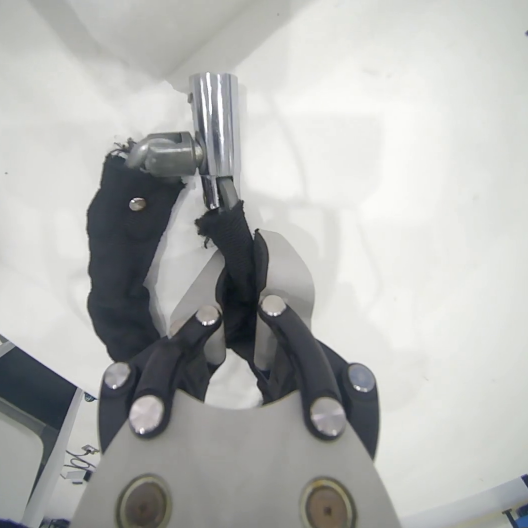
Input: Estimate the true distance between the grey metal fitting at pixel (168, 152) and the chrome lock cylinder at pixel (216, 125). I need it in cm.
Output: 2.0 cm.
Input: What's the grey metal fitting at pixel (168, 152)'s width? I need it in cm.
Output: 1.6 cm.
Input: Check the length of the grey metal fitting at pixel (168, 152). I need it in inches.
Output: 1.2 in.
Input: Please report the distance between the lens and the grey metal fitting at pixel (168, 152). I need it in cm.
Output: 8.8 cm.
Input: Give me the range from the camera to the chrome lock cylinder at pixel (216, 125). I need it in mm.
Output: 86 mm.
